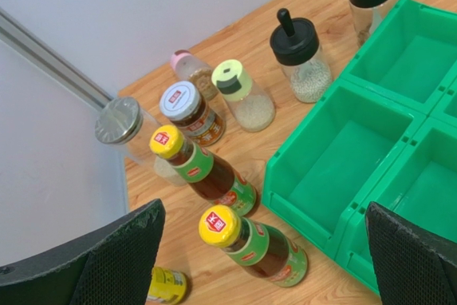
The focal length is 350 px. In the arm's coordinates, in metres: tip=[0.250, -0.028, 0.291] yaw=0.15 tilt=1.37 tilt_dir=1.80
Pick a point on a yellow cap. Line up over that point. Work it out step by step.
Yellow cap: pixel (219, 222)
Going straight down, the gripper lands at: (363, 292)
Error right in the picture ≈ -0.078 m
Error up in the picture ≈ 0.032 m
Picture right, in the arm's axes = (cos(yaw), sin(yaw)) = (cos(0.15), sin(0.15)) = (0.989, 0.149)
Picture up, in the arm's axes = (-sin(yaw), cos(yaw)) = (-0.149, 0.989)
Move = error right × picture right + error up × picture up = -0.078 × (0.989, 0.149) + 0.032 × (-0.149, 0.989) = (-0.082, 0.020) m
Goal = tip + move = (0.250, -0.028) + (-0.082, 0.020) = (0.168, -0.008) m
Distance to move = √((-0.082)² + 0.020²) = 0.084 m
Lined up to begin with (within 0.02 m)? 0.084 ≥ 0.02, so no
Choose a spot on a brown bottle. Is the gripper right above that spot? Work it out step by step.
Brown bottle: pixel (219, 184)
Going straight down, the gripper lands at: (363, 292)
Error right in the picture ≈ -0.133 m
Error up in the picture ≈ 0.110 m
Picture right, in the arm's axes = (cos(yaw), sin(yaw)) = (cos(0.15), sin(0.15)) = (0.989, 0.149)
Picture up, in the arm's axes = (-sin(yaw), cos(yaw)) = (-0.149, 0.989)
Move = error right × picture right + error up × picture up = -0.133 × (0.989, 0.149) + 0.110 × (-0.149, 0.989) = (-0.148, 0.089) m
Goal = tip + move = (0.250, -0.028) + (-0.148, 0.089) = (0.102, 0.061) m
Distance to move = √((-0.148)² + 0.089²) = 0.173 m
Lined up (within 0.02 m)? 0.173 ≥ 0.02, so no
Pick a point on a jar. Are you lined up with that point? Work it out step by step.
Jar: pixel (250, 103)
Going straight down, the gripper lands at: (363, 292)
Error right in the picture ≈ -0.120 m
Error up in the picture ≈ 0.254 m
Picture right, in the arm's axes = (cos(yaw), sin(yaw)) = (cos(0.15), sin(0.15)) = (0.989, 0.149)
Picture up, in the arm's axes = (-sin(yaw), cos(yaw)) = (-0.149, 0.989)
Move = error right × picture right + error up × picture up = -0.120 × (0.989, 0.149) + 0.254 × (-0.149, 0.989) = (-0.157, 0.233) m
Goal = tip + move = (0.250, -0.028) + (-0.157, 0.233) = (0.093, 0.205) m
Distance to move = √((-0.157)² + 0.233²) = 0.281 m
Lined up (within 0.02 m)? 0.281 ≥ 0.02, so no
